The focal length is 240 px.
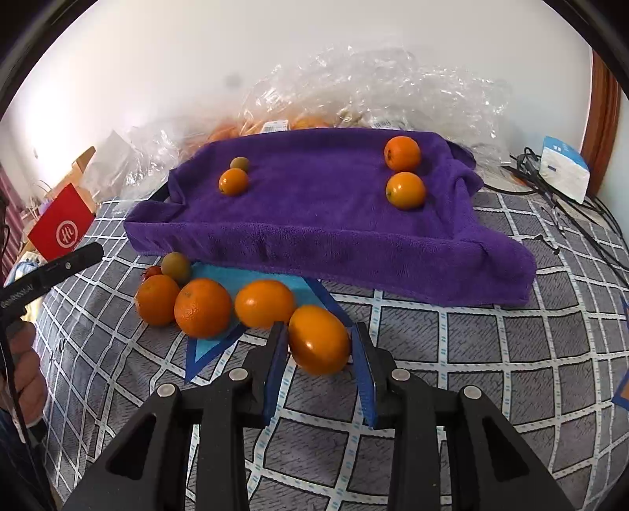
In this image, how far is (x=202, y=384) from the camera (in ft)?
0.403

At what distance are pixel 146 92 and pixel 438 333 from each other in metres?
0.786

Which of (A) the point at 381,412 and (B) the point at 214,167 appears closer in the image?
(A) the point at 381,412

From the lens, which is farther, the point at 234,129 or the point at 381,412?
the point at 234,129

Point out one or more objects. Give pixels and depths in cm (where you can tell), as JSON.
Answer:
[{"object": "red box", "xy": [60, 228]}, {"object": "blue mat", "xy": [212, 342], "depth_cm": 14.2}, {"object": "white charger box", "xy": [562, 169]}, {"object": "green fruit", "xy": [177, 267], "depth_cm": 17.1}, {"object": "orange", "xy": [318, 339], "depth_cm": 10.6}, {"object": "purple towel-covered tray", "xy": [334, 235], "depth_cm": 13.9}]

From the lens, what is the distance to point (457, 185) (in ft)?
0.552

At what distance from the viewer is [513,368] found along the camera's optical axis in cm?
9.9

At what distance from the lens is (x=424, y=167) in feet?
0.762

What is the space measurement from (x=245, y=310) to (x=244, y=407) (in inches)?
2.91

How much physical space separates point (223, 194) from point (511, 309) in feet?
0.938

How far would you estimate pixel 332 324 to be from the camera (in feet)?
0.369

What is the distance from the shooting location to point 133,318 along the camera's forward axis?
16.0cm

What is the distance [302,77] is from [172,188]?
280 mm

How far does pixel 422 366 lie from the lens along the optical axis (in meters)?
0.116

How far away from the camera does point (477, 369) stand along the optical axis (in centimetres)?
10.6

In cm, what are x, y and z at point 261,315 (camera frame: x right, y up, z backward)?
(-3.2, -2.7, -13.0)

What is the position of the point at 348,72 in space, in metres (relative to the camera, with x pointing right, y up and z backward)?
(0.049, 0.320, -0.301)

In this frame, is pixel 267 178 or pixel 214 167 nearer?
pixel 267 178
